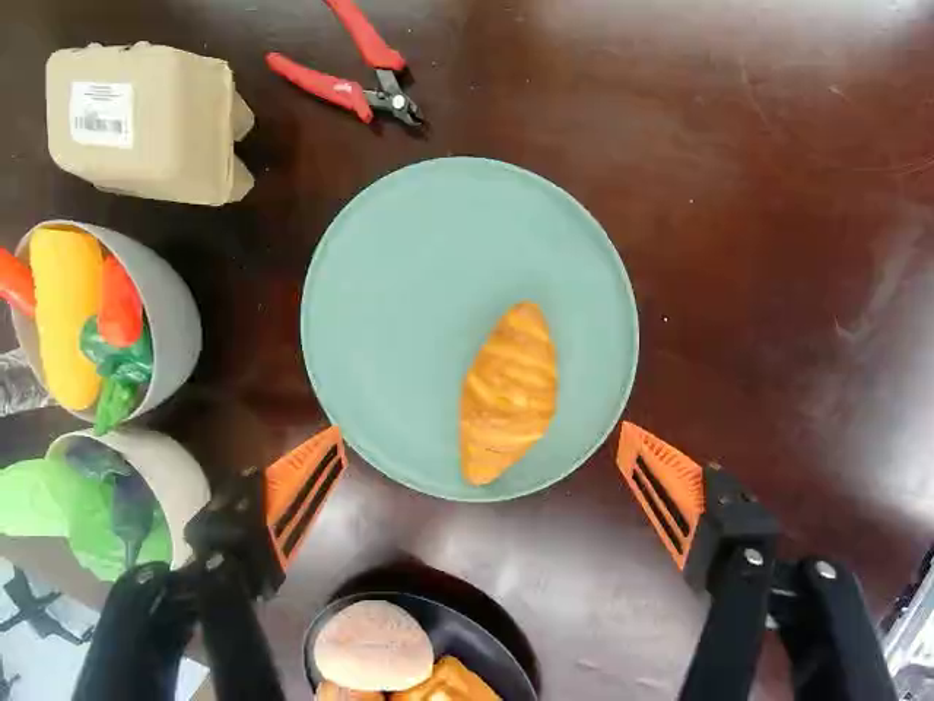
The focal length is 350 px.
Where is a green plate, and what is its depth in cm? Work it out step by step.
Pixel: (388, 276)
Opposite edges: (469, 158), (469, 501)
Span in pixels = 501 − 158 = 343 px
Real span ≈ 25.7 cm
Distance from the camera = focal length × real span / span in pixels = 350 × 25.7 / 343 = 26.2 cm
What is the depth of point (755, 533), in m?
0.106
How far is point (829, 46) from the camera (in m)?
0.191
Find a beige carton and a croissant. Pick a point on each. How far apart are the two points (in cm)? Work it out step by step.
Beige carton: pixel (145, 123), depth ≈ 21.6 cm
Croissant: pixel (510, 396), depth ≈ 23.1 cm
Offset in the image plane ≈ 29.4 cm
Depth offset = 23.1 − 21.6 = 1.5 cm
Distance = √(offset in the image plane² + depth offset²) = √(29.4² + 1.5²) = 29.4 cm
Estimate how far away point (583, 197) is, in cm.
23.6
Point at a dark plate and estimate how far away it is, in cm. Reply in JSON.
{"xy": [510, 659], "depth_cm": 32.6}
